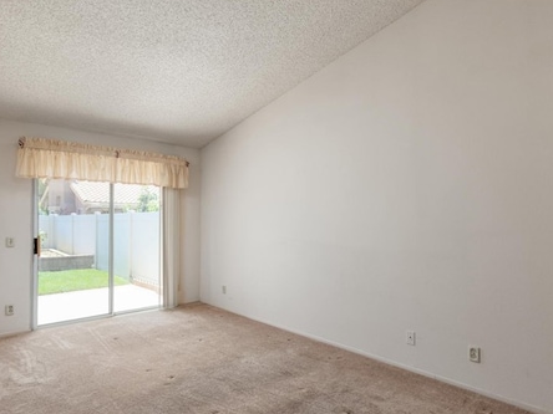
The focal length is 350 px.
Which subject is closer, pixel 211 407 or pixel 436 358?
pixel 211 407

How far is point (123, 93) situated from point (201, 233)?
8.23 feet

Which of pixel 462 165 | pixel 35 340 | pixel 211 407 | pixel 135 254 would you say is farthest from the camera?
pixel 135 254

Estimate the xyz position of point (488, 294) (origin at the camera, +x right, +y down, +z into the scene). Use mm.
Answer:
(1559, 647, 2570)

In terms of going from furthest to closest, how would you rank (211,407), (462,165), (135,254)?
(135,254), (462,165), (211,407)

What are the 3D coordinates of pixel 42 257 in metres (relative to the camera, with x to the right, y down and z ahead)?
(-2.81, 0.62, 4.06)

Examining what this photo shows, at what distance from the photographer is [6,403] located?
7.57ft

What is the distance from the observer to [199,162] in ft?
18.3

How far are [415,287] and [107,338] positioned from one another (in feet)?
10.5

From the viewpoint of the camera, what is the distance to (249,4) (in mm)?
2709

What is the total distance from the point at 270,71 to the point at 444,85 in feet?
5.55

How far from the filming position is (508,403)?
241 cm

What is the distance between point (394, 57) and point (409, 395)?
2.83m

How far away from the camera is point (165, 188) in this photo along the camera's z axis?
5.13 m

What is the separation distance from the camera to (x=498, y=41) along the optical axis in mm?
2618

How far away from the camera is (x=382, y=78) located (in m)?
3.29

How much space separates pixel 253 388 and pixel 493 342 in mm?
1810

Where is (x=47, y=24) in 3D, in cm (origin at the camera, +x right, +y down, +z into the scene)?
(-166, -132, 253)

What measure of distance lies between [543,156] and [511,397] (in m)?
1.68

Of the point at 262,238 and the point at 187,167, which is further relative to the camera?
the point at 187,167

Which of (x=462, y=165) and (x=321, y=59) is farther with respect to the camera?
(x=321, y=59)

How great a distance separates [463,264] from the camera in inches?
106

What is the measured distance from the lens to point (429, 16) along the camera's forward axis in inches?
118
